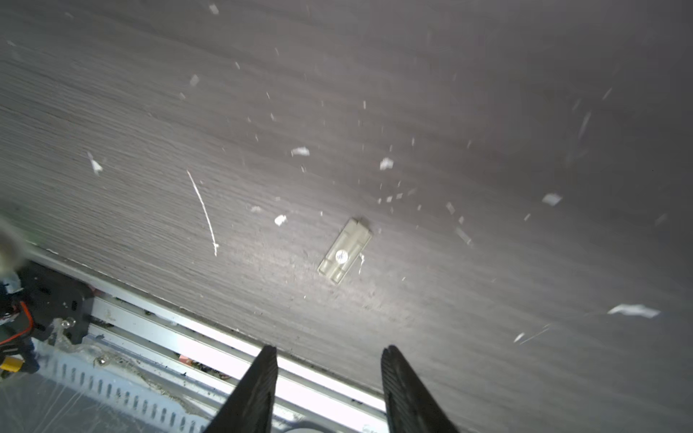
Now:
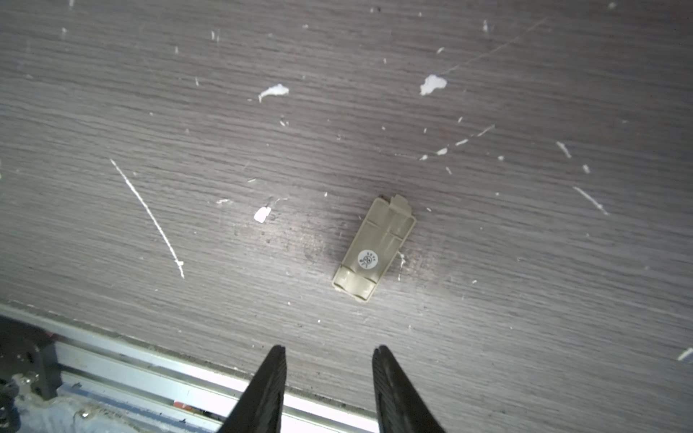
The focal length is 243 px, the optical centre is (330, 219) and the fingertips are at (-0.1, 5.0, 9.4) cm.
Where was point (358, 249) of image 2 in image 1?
[337, 249]
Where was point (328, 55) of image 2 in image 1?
[333, 138]
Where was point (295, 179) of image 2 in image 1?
[304, 201]
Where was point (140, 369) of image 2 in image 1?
[160, 325]
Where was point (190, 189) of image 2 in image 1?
[236, 197]
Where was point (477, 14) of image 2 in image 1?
[409, 135]
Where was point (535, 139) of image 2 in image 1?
[436, 200]
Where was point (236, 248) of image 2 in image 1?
[258, 239]
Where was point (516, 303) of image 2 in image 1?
[426, 296]
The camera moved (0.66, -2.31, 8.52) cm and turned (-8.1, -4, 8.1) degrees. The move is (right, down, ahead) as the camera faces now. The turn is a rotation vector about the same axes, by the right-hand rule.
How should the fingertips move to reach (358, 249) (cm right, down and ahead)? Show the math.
Match in image 1: (337, 249)
Lens distortion: small
With the camera's turn undone = (337, 249) rotated by (8.1, 4, -8.1) degrees = (356, 212)
Disparity in y = 212 - 249 = -37 px
Pixels from centre = 212 - 219 = -7 px
Depth = (focal length * move down - pixels from centre * move ahead) / disparity = (243 * (-2.31) - (-7) * 8.52) / (-37) = (-561.33 - (-59.64)) / (-37) = -501.69 / (-37) = 13.6 cm
Right of the camera = (x - centre x) * depth / focal length = (358 - 330) * 13.6 / 243 = 1.6 cm
Down from the camera = (y - centre y) * depth / focal length = (249 - 219) * 13.6 / 243 = 1.7 cm
From the fingertips = (right, down, depth) - fingertips = (1.6, 1.7, 13.6) - (-0.1, 5.0, 9.4) = (1.7, -3.3, 4.2) cm
If I closed now, would that point be between the fingertips? no
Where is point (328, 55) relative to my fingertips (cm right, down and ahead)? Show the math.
Match in image 1: (333, 138)
Lens distortion: small
With the camera's turn undone = (333, 138) rotated by (8.1, 4, -8.1) degrees = (336, 97)
Disparity in y = 97 - 55 = 42 px
Pixels from centre = 97 - 219 = -122 px
Depth = (focal length * move down - pixels from centre * move ahead) / disparity = (243 * (-2.31) - (-122) * 8.52) / 42 = (-561.33 - (-1039.44)) / 42 = 478.11 / 42 = 11.4 cm
Right of the camera: about -0.1 cm
Down from the camera: about -7.2 cm
From the fingertips = (right, down, depth) - fingertips = (-0.1, -7.2, 11.4) - (-0.1, 5.0, 9.4) = (0.0, -12.2, 2.0) cm
If I closed now, would that point be between the fingertips? no
